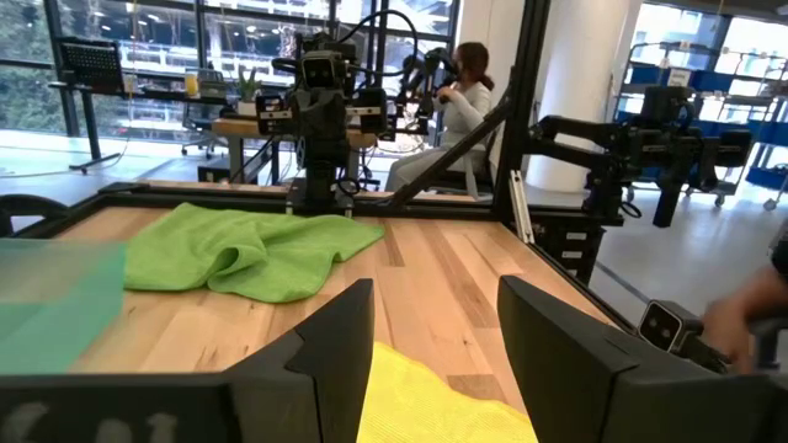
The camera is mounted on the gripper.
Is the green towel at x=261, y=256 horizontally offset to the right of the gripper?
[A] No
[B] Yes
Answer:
A
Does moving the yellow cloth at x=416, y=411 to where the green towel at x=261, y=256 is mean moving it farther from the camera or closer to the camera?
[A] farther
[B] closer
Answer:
A
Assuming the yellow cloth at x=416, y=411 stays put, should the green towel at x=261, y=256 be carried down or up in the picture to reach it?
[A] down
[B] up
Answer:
A
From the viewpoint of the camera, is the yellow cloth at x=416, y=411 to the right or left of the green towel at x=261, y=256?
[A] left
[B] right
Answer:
B
